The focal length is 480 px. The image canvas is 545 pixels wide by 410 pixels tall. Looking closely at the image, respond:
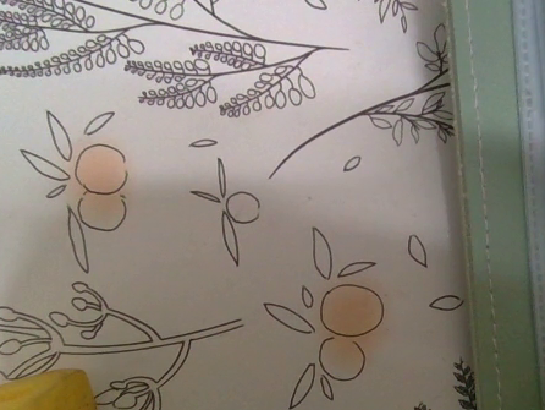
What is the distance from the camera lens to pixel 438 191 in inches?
3.71

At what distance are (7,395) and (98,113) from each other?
0.054 meters

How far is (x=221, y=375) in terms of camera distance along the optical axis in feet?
0.320

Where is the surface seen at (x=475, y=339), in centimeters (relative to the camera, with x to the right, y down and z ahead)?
(4.1, 2.7, 9.1)

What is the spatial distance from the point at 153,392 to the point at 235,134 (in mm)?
55

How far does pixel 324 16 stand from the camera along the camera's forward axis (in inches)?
3.78

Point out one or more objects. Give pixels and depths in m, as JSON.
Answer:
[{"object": "card holder", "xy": [489, 227], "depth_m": 0.092}]

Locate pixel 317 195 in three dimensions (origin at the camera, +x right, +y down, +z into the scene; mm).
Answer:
(9, -2, 96)

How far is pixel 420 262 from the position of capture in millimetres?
95

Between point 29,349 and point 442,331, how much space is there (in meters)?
0.084

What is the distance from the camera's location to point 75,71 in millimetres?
100

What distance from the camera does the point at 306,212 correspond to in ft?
0.316

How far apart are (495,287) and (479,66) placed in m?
0.044

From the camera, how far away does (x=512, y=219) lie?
9.1cm

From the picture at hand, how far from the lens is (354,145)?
0.096 metres
